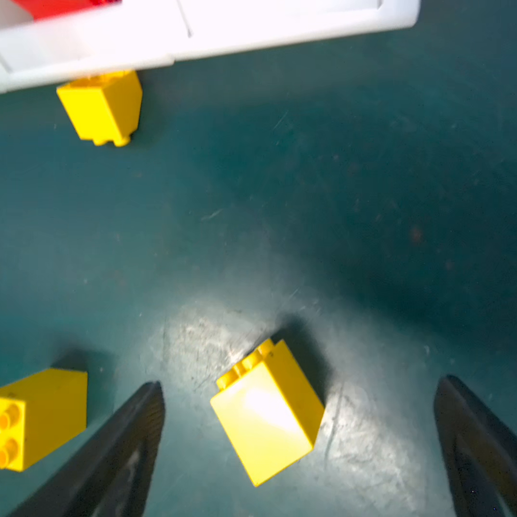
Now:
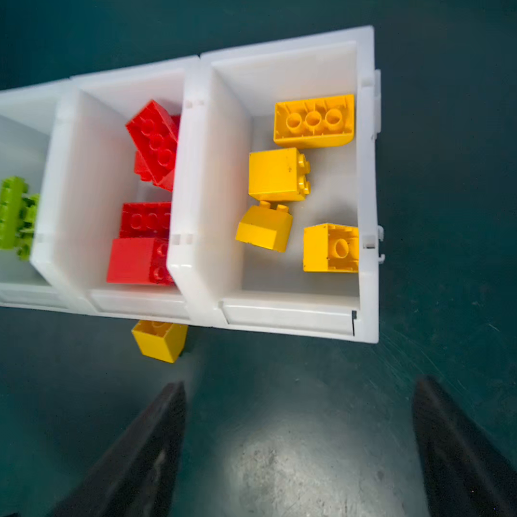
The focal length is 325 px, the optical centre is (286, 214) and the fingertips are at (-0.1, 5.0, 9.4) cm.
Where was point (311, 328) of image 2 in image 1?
[317, 10]
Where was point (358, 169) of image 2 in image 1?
out of view
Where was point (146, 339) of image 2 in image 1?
[78, 100]
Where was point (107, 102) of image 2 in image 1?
out of view
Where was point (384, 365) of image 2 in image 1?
[419, 90]
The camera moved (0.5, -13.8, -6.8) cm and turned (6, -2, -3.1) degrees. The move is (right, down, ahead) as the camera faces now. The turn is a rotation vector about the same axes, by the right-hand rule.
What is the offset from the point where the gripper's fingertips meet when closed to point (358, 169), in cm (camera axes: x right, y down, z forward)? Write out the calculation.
Match in image 1: out of view, so can't triangulate
Depth by eye ≈ 18.2 cm
Right of the camera = (x − centre x) × depth / focal length = (358 − 286) × 18.2 / 325 = 4.0 cm
Down from the camera = (y − centre y) × depth / focal length = (169 − 214) × 18.2 / 325 = -2.5 cm
From the fingertips = (right, down, depth) − fingertips = (4.0, -2.5, 18.2) − (-0.1, 5.0, 9.4) = (4.1, -7.5, 8.8) cm
If I closed now, would that point be between the fingertips? no
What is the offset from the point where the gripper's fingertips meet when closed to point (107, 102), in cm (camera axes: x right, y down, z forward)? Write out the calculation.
Match in image 1: out of view, so can't triangulate
Depth by eye ≈ 26.8 cm
Right of the camera ≈ -14.8 cm
Down from the camera ≈ -8.6 cm
From the fingertips = (right, down, depth) − fingertips = (-14.8, -8.6, 26.8) − (-0.1, 5.0, 9.4) = (-14.7, -13.6, 17.4) cm
If I closed now, would that point be between the fingertips? no
